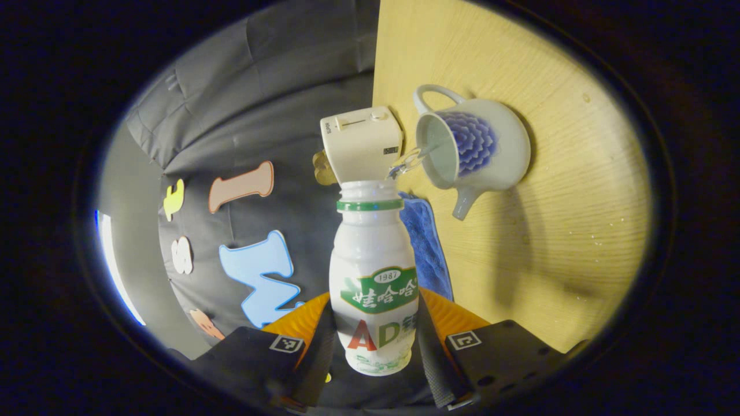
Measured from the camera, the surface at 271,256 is 49.6 cm away.
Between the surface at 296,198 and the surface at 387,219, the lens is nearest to the surface at 387,219.
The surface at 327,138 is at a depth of 32.5 cm.
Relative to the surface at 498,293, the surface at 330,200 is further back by 36.3 cm.
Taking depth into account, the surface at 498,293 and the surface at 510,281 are 3.4 cm apart.
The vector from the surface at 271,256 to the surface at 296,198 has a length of 22.3 cm.
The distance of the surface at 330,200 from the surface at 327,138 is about 24.5 cm.
